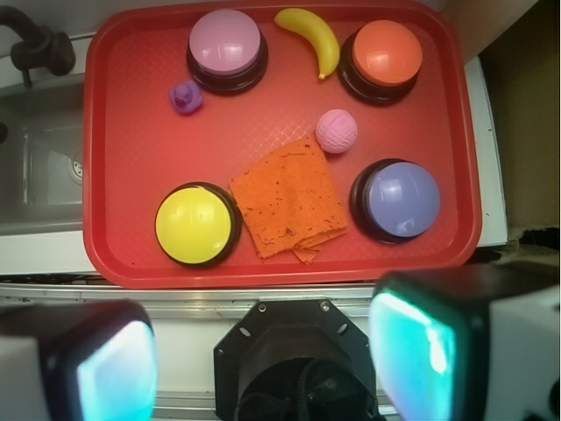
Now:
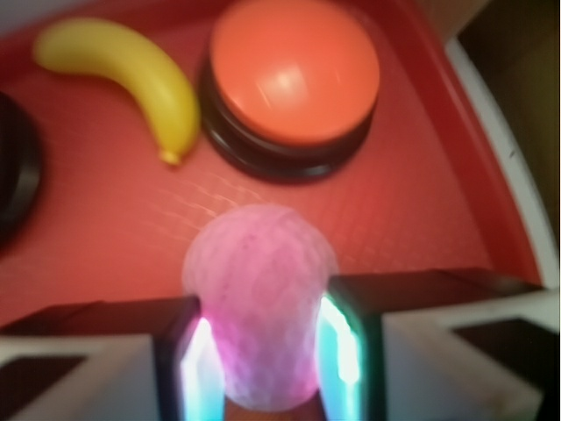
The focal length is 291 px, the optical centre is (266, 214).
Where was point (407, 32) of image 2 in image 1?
[447, 51]
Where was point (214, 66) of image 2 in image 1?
[354, 44]
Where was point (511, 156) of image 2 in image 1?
[489, 130]
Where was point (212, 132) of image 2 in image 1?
[342, 71]
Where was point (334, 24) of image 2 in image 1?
[408, 40]
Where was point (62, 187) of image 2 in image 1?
[271, 76]
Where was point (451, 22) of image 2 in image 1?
[469, 51]
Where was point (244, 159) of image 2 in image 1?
[352, 86]
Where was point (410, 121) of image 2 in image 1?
[434, 94]
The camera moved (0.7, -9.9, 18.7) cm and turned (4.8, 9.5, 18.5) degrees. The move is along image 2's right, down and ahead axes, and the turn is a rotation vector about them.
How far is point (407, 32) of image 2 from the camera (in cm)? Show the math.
Same point in image 1: (447, 51)
Lens distortion: too large to triangulate
Depth by eye ≈ 14.9 cm
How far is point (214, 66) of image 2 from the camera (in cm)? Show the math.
Same point in image 1: (354, 44)
Lens distortion: too large to triangulate
Depth by eye ≈ 11.5 cm
